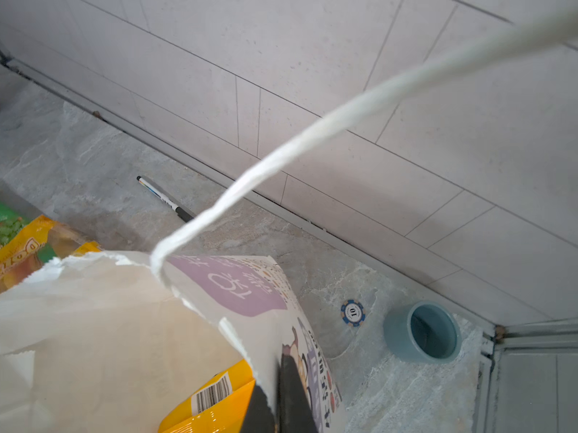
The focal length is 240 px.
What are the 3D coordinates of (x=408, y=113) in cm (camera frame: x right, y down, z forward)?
(12.1, -9.7, 26.1)

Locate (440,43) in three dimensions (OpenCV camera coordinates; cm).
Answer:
(12.1, -12.9, 21.1)

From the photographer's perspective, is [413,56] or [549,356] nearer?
[413,56]

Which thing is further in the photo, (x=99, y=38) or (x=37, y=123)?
(x=37, y=123)

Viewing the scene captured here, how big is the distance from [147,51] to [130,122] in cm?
21.4

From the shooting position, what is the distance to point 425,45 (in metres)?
0.217

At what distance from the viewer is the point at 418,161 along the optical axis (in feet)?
0.960

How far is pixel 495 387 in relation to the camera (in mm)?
421

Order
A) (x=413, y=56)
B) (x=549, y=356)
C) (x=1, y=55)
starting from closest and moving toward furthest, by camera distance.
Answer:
(x=413, y=56) → (x=549, y=356) → (x=1, y=55)

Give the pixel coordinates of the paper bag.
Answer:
(93, 337)

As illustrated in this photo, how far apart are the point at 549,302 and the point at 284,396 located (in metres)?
0.462

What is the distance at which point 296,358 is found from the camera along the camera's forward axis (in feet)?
0.350

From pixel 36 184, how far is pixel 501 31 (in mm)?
649

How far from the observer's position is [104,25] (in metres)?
0.364

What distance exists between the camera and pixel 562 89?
0.650ft

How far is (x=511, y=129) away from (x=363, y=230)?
0.233 metres

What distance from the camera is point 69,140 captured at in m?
0.470

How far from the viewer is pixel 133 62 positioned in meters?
0.394
